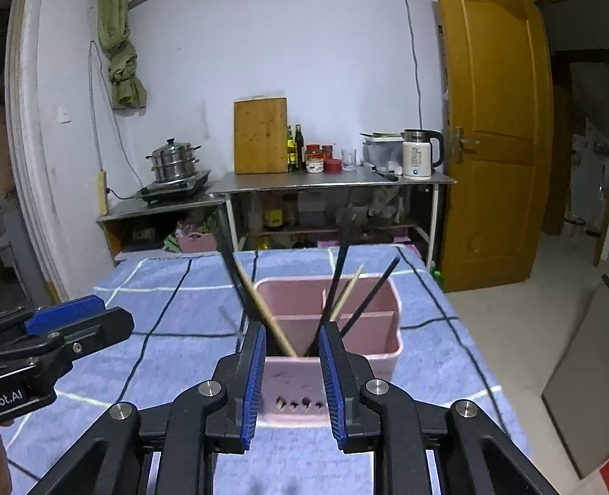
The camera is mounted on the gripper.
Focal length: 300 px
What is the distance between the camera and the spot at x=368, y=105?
About 156.0 cm from the camera.
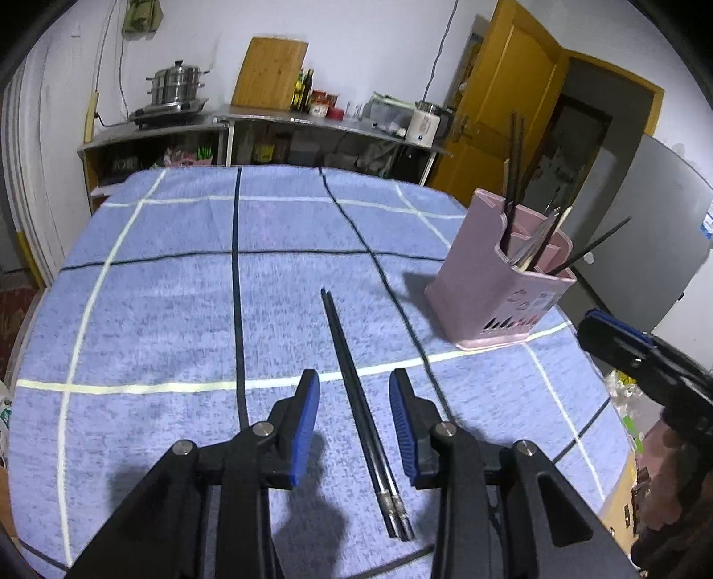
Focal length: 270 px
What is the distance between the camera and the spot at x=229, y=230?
About 31.1 cm from the camera.
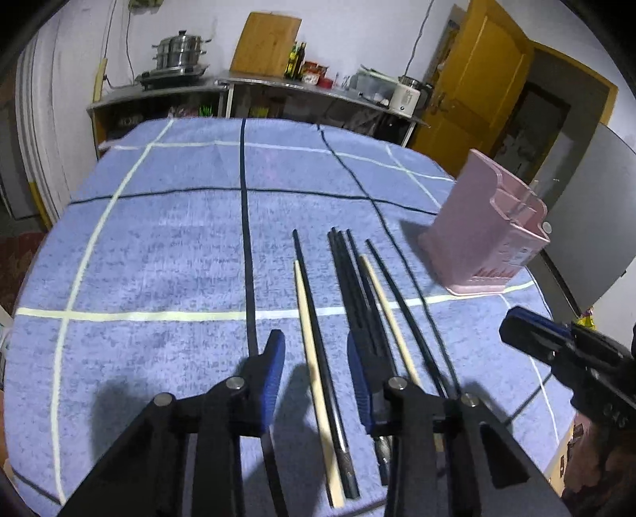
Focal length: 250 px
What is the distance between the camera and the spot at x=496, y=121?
About 120.5 cm from the camera.
